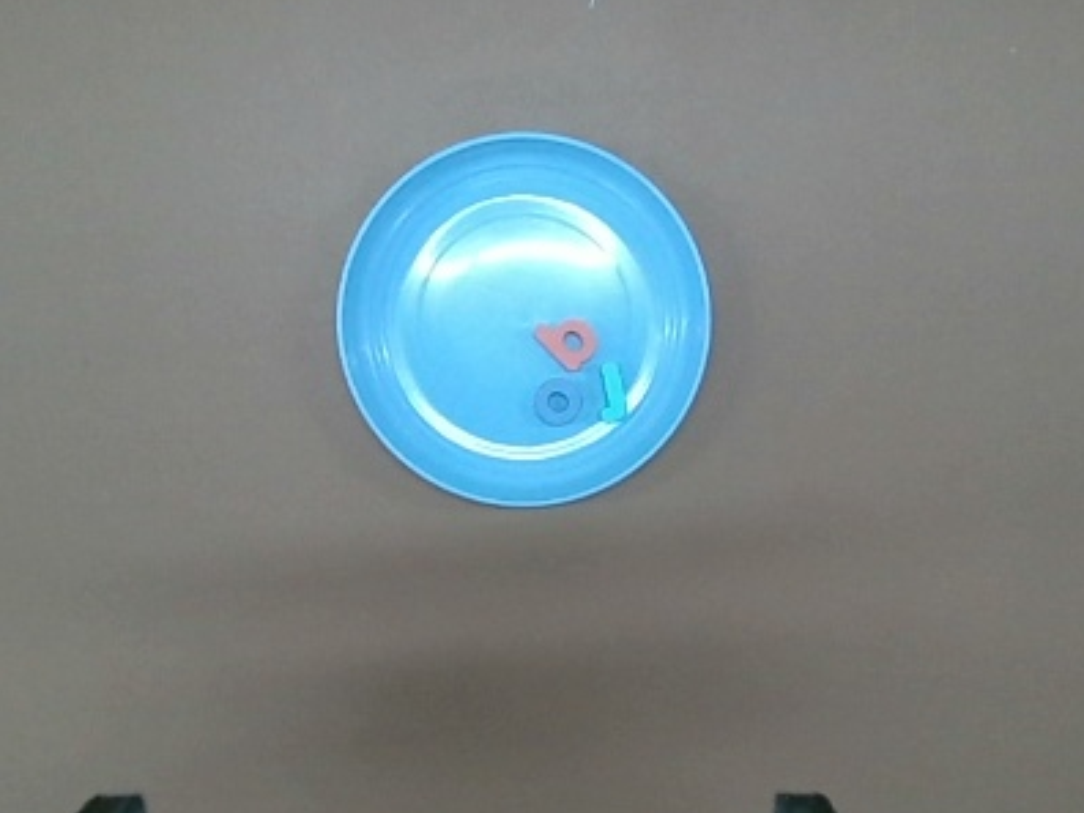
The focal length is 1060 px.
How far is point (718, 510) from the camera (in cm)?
59.5
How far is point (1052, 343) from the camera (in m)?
0.590
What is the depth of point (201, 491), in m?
0.591
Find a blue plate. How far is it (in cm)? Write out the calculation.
Position in the image: (526, 297)
Edges: (338, 320), (710, 320)
Span in pixels = 710 - 338 = 372 px
Real span ~ 19.9 cm
Distance from the camera = focal length * real span / span in pixels = 1060 * 19.9 / 372 = 56.7 cm
